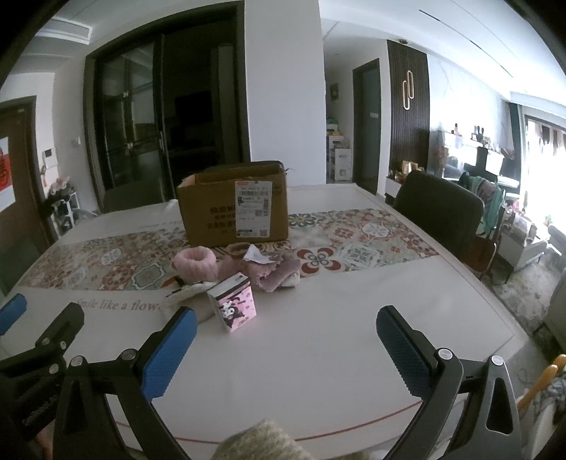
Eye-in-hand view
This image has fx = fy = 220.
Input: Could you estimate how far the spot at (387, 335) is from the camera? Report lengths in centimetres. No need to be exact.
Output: 9
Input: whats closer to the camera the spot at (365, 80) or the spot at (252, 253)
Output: spot at (252, 253)
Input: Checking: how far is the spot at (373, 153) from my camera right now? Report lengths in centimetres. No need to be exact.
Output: 294
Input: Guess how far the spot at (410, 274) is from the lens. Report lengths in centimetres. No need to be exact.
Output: 37
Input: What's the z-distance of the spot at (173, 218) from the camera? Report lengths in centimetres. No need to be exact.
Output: 67
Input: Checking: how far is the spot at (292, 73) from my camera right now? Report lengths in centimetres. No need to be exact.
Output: 127
